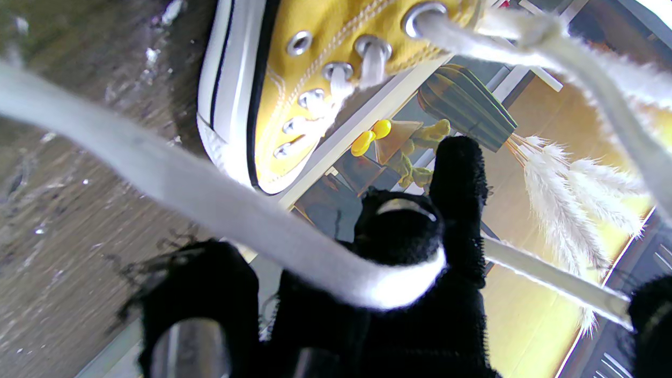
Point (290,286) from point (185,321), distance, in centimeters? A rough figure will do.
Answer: 3
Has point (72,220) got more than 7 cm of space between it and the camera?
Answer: yes
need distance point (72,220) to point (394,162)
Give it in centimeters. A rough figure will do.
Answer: 44
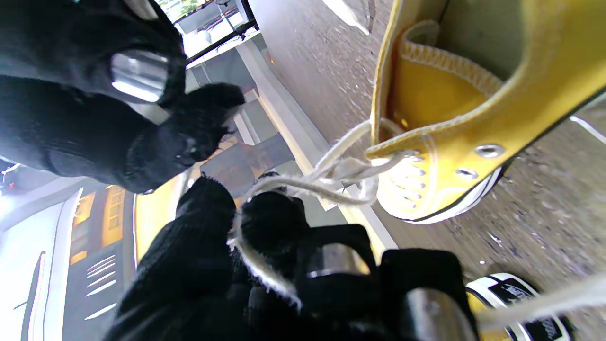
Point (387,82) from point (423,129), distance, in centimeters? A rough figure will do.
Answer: 3
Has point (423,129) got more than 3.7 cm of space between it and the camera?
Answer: yes
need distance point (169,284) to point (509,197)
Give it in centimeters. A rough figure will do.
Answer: 18
